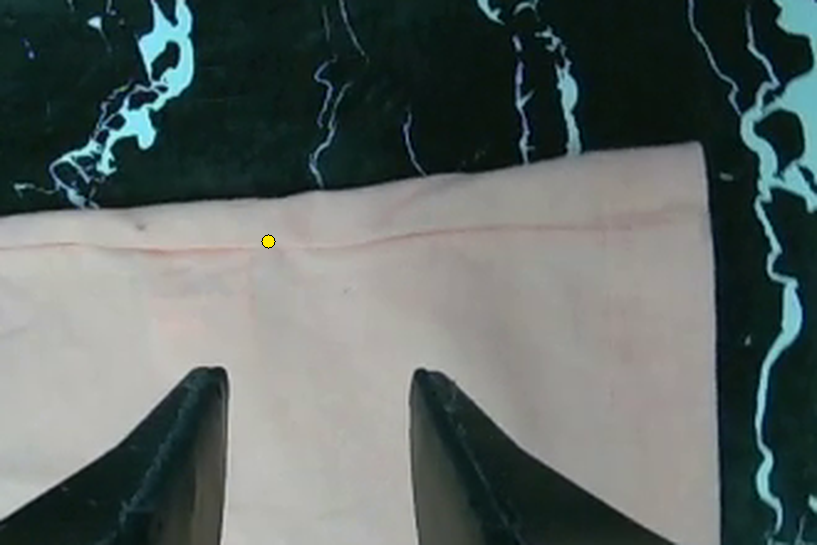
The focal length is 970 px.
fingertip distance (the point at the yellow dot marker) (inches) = 4.4
